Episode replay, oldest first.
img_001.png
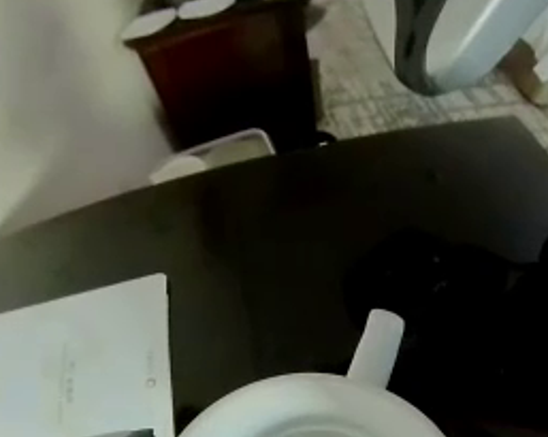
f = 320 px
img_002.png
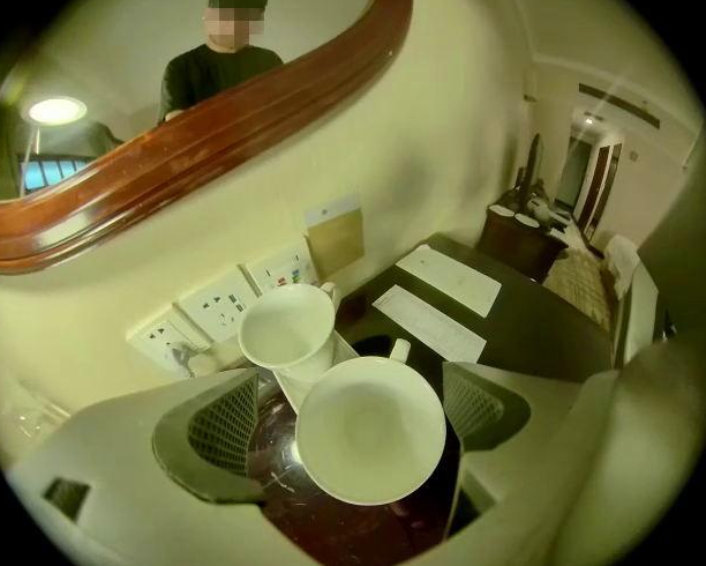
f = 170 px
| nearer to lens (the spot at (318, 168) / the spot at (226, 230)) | The spot at (226, 230). |
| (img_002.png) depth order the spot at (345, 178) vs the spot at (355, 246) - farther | The spot at (355, 246). |
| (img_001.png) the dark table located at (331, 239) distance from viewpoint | 0.21 m. |
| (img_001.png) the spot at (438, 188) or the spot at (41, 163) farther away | The spot at (41, 163). |
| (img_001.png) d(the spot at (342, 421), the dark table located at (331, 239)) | 0.15 m. |
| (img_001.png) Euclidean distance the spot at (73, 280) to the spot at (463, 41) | 0.27 m. |
